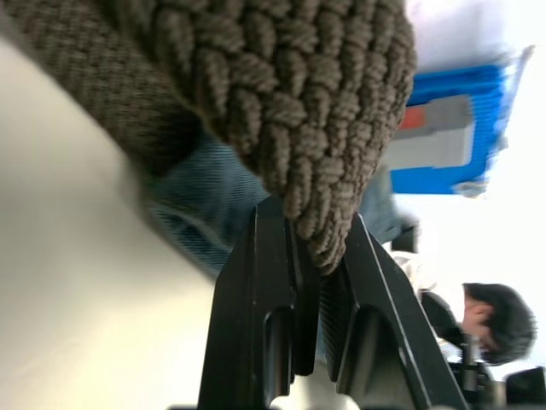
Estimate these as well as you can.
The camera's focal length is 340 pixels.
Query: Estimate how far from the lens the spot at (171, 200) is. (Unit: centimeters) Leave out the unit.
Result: 12.4
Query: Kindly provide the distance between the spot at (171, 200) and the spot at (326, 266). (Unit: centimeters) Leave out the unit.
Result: 7.8
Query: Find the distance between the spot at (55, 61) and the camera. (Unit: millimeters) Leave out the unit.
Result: 101
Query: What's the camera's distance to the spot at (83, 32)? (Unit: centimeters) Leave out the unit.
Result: 10.0
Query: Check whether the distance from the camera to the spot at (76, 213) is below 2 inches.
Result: No
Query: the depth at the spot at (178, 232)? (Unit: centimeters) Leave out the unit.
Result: 12.9
